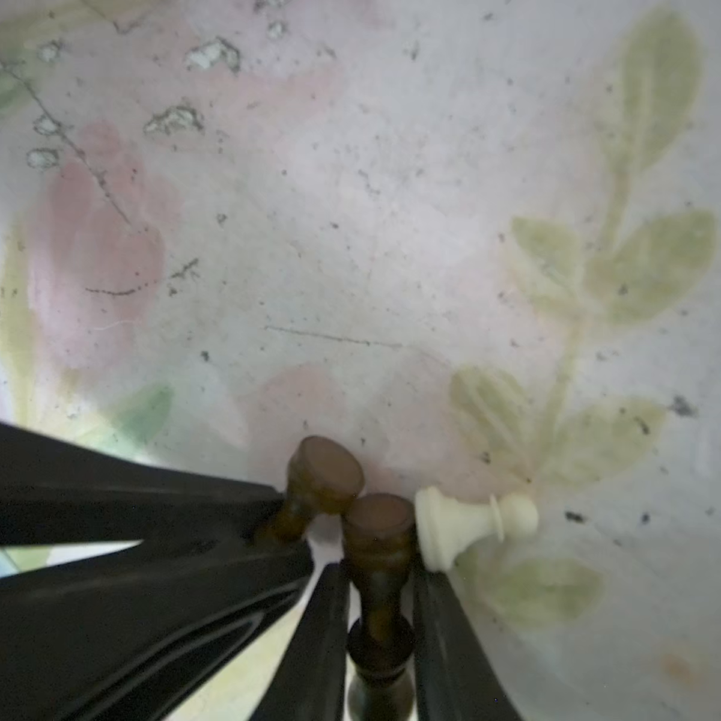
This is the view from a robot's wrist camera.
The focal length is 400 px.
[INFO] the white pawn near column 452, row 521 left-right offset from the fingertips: right by 16 millimetres
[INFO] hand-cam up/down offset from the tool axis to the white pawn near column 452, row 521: up by 19 millimetres
